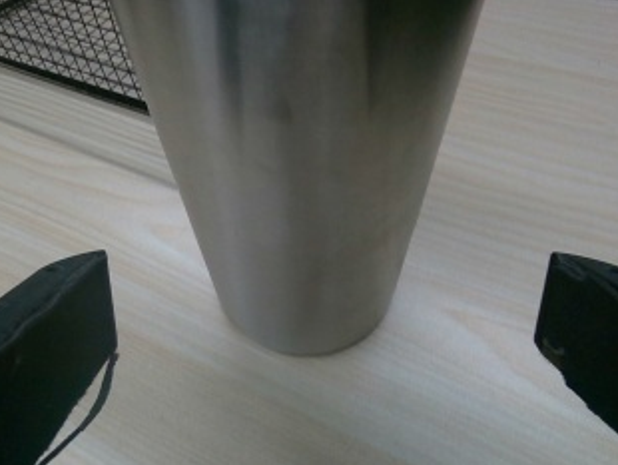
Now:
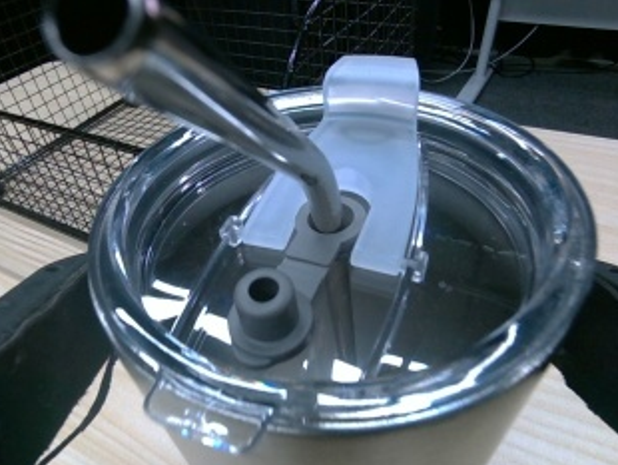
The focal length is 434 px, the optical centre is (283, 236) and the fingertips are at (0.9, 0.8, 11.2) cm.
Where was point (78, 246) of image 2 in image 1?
[59, 91]
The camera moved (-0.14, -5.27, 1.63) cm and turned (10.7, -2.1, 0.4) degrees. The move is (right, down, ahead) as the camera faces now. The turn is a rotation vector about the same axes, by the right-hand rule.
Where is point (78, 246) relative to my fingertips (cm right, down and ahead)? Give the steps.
Same point in image 1: (59, 91)
Lens distortion: small
Without the rotation = (59, 91) rotated by (-10.7, 2.1, -0.4) degrees = (87, 180)
Disparity in y = 180 - 246 = -66 px
Pixels from centre = 180 - 236 = -56 px
Depth = (focal length · move down - pixels from centre · move ahead) / disparity = (434 · (-5.27) - (-56) · 1.63) / (-66) = (-2287.18 - (-91.28)) / (-66) = -2195.9 / (-66) = 33.3 cm
Right of the camera = (x - centre x) · depth / focal length = (78 - 283) · 33.3 / 434 = -15.7 cm
Down from the camera = (y - centre y) · depth / focal length = (246 - 236) · 33.3 / 434 = 0.8 cm
Offset = (right, down, depth) - fingertips = (-15.7, 0.8, 33.3) - (0.9, 0.8, 11.2) = (-16.6, 0.0, 22.1) cm
If I closed now, would that point be between the fingertips? no
